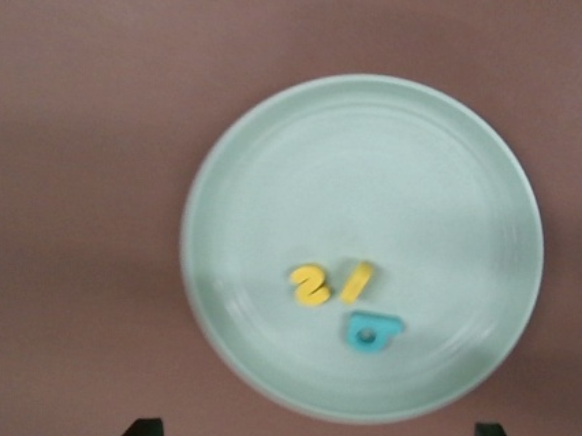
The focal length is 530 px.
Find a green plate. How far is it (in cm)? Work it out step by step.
Pixel: (369, 157)
Edges: (181, 249), (543, 249)
Span in pixels = 543 − 181 = 362 px
True span ≈ 20.0 cm
Depth = focal length × true span / span in pixels = 530 × 20.0 / 362 = 29.3 cm
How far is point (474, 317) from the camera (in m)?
0.316
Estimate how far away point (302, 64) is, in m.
0.295
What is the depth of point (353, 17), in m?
0.287
